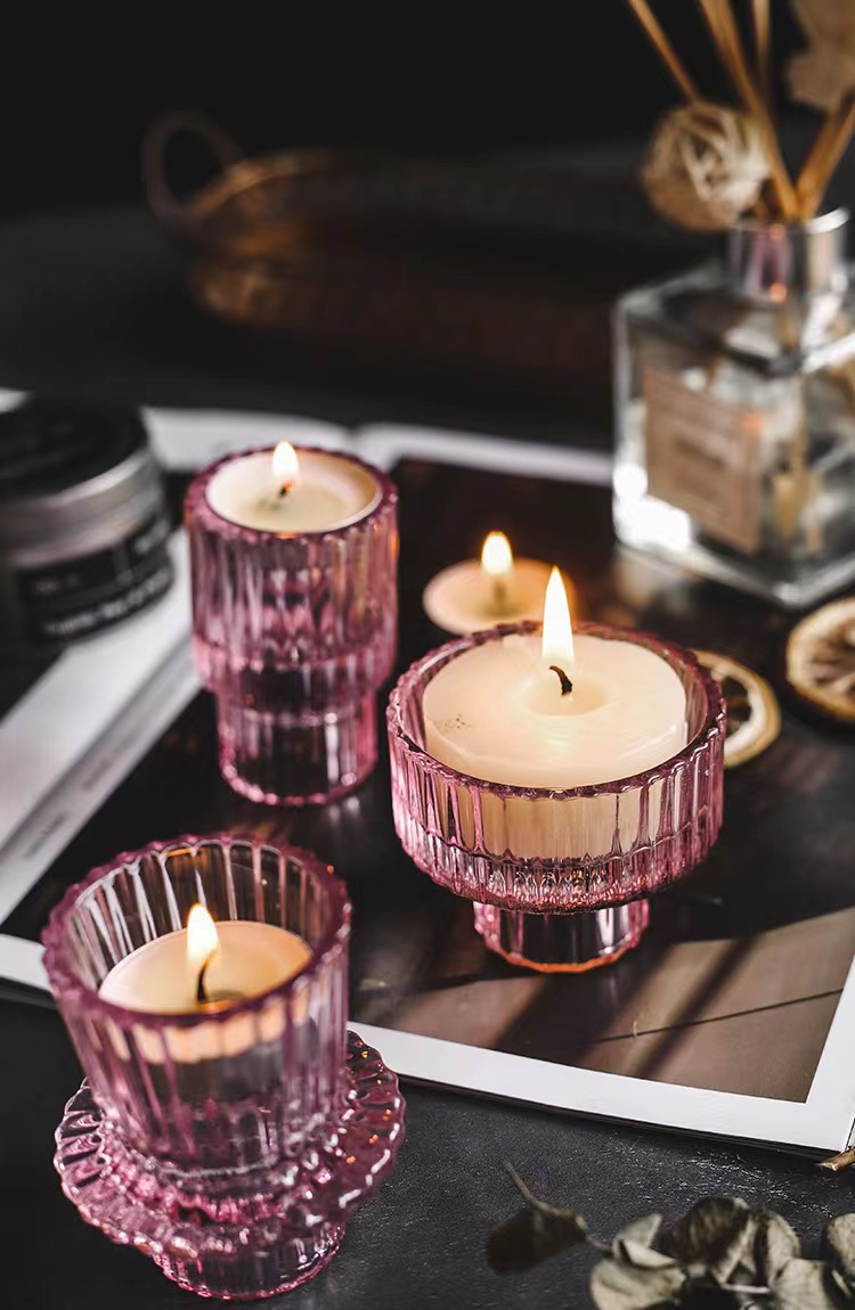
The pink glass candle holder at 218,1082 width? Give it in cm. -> 6.0 centimetres
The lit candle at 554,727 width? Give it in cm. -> 6.0 centimetres
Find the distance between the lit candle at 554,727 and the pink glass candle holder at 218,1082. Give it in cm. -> 11.3 centimetres
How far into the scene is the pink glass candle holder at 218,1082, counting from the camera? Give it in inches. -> 19.8 inches
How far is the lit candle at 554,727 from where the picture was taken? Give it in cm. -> 57.0 centimetres
